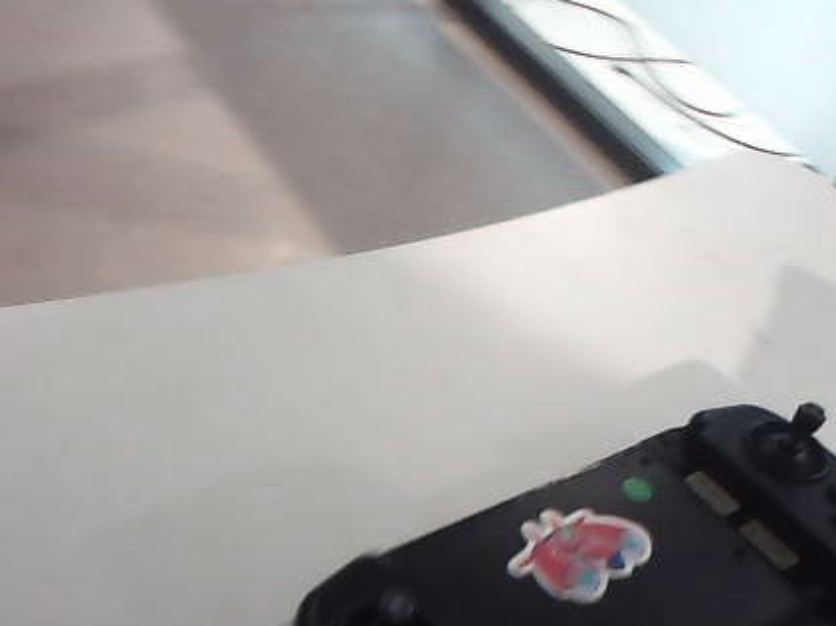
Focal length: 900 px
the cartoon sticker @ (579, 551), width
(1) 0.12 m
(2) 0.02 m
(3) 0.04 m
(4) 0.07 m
3

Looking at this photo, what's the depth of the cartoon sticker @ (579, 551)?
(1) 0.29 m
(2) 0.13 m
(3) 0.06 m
1

